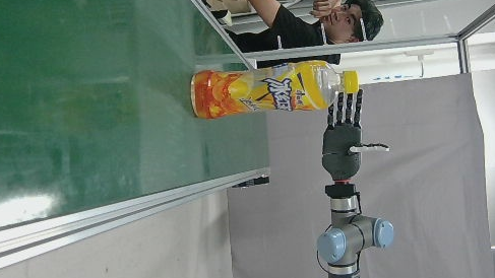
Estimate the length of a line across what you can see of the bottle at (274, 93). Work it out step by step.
Real size ≈ 5.8 cm
Endpoints: (272, 67), (276, 109)
Size in the image = √((276 - 272)² + (109 - 67)²) = 42 px
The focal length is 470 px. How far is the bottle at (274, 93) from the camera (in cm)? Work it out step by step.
Depth = focal length · real size / size in the image = 470 · 5.8 / 42 = 64.9 cm
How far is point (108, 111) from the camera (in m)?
0.357
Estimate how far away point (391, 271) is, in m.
1.650
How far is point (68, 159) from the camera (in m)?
0.294
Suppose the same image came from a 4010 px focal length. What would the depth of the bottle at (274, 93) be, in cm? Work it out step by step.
Depth = focal length · real size / size in the image = 4010 · 5.8 / 42 = 553.8 cm
